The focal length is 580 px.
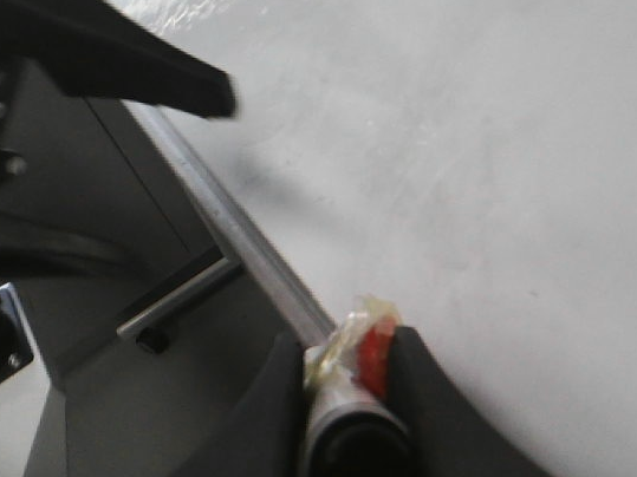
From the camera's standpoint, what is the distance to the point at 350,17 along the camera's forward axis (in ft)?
0.921

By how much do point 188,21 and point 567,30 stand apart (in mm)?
264

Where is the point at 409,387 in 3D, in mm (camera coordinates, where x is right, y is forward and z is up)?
(14, 89, -23)

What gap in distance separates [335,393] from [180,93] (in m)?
0.124

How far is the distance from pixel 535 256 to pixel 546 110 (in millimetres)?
53

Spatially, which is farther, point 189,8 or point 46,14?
point 189,8

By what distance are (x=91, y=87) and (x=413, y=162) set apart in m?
0.126

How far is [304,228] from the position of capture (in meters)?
0.285

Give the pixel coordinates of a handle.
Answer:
[182,291]

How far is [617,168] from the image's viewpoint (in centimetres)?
18.6

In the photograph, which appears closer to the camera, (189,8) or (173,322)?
(173,322)

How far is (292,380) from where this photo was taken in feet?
0.308

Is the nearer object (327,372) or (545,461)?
(327,372)

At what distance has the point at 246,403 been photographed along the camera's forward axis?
0.087m

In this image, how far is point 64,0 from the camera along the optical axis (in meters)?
0.172

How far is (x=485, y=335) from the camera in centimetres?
21.6

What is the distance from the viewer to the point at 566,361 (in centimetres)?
19.4

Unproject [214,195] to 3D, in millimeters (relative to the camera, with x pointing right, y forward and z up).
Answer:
(-59, 333, 25)
